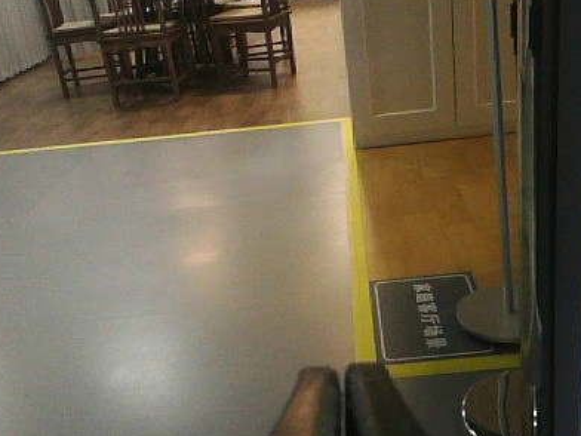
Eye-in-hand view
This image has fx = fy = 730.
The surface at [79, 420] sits one hundred seventy-seven centimetres from the camera.
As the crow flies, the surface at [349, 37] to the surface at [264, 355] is one hundred ninety-one centimetres.
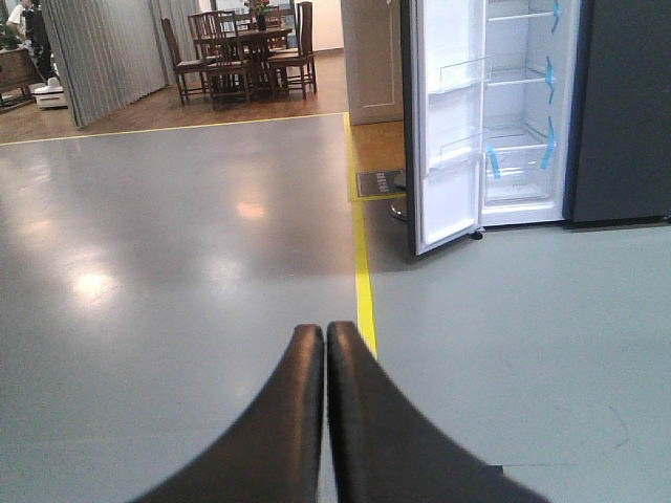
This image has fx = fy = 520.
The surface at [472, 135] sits one hundred ninety-seven centimetres from the camera.
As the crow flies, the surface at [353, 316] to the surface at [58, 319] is one hundred twelve centimetres.
